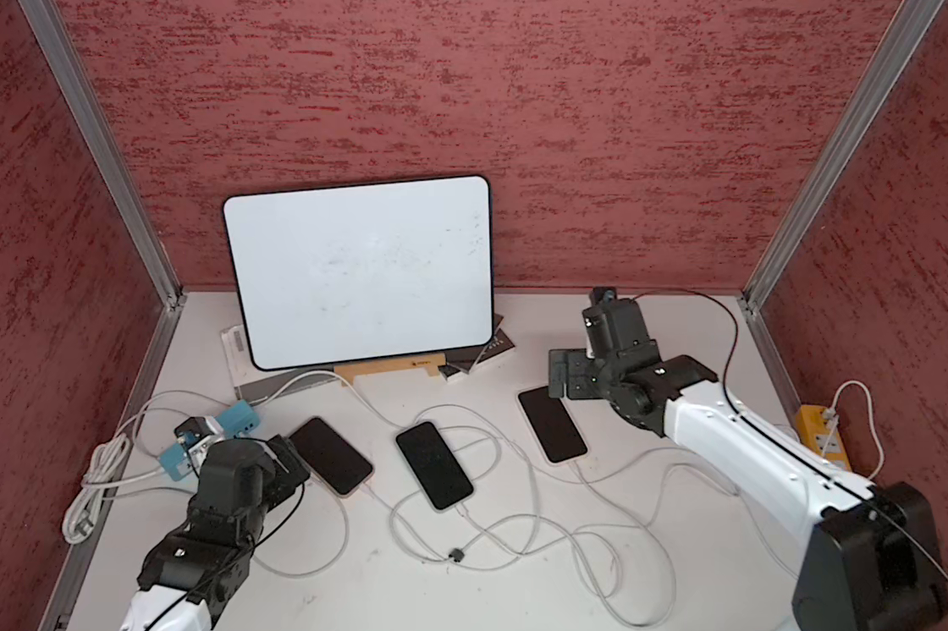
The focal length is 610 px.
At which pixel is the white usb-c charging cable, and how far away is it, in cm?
(344, 515), 93.5 cm
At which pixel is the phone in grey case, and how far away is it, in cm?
(442, 478), 97.4 cm
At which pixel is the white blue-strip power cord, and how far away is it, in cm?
(112, 452), 99.7 cm
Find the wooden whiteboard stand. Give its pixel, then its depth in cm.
(399, 364), 105.4 cm
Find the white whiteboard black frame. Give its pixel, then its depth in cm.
(344, 271), 99.2 cm
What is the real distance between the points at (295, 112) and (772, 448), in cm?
81.7
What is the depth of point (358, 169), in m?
1.052
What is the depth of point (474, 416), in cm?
104.8
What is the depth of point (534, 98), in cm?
95.2
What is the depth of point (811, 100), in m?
0.964
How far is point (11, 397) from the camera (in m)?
0.811
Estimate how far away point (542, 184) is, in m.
1.078
